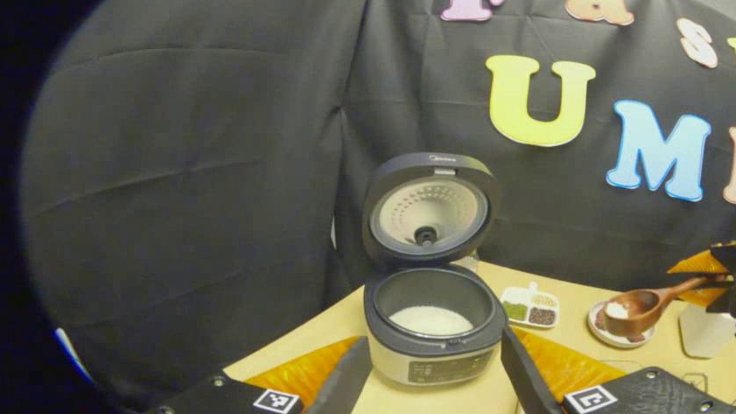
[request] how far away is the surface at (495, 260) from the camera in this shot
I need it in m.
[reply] That's 0.914 metres.
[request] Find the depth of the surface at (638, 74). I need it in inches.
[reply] Close to 17.9 inches.
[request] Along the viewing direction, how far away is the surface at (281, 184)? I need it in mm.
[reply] Somewhere near 924 millimetres.
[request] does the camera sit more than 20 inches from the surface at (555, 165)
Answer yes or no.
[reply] Yes
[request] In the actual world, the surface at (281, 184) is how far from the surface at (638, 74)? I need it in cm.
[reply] It's about 126.1 centimetres.
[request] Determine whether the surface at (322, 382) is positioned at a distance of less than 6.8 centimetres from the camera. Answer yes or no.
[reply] No
